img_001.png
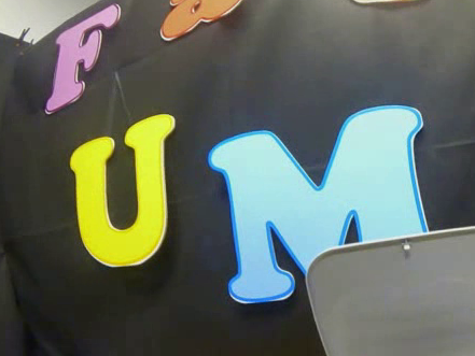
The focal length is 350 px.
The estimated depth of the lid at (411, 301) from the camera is 25.3 cm.
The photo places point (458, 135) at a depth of 42.8 cm.
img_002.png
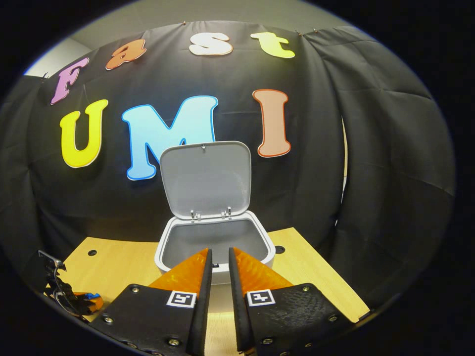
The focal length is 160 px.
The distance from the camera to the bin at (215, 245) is 40.4 cm.
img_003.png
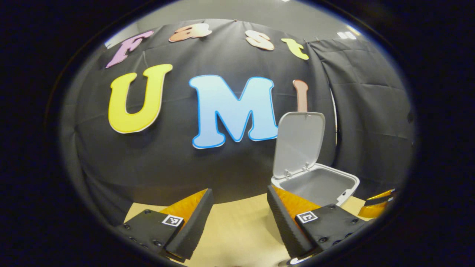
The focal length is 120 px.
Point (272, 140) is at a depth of 52.9 cm.
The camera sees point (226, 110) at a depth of 46.2 cm.
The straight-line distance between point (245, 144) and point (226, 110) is 17.9 cm.
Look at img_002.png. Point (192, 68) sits 43.7 cm from the camera.
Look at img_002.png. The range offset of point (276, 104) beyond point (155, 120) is 9.0 cm.
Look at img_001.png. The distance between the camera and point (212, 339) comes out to 58.4 cm.
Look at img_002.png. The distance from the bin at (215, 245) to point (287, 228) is 43.5 cm.
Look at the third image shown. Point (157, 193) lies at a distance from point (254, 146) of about 51.7 cm.
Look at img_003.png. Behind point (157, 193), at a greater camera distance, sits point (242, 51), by 8.4 cm.
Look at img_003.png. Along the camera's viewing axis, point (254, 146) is 50.5 cm out.
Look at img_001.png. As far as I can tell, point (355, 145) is 48.4 cm from the camera.
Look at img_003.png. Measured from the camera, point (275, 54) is 54.0 cm away.
